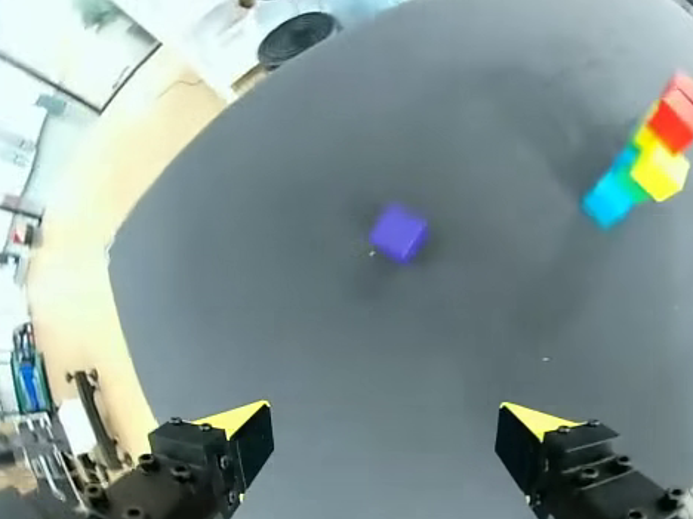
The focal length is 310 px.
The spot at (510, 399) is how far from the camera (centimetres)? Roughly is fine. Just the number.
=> 19
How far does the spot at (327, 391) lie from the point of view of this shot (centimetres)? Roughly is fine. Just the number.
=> 24
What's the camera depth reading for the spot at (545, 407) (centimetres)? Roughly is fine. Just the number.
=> 18
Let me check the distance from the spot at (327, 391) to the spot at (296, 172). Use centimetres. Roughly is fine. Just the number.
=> 20
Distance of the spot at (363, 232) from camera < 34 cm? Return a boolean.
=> true
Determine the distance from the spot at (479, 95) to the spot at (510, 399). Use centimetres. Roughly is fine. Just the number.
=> 27
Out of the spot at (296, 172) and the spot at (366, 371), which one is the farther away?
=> spot at (296, 172)
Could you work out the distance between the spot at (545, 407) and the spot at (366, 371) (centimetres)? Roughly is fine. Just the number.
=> 15
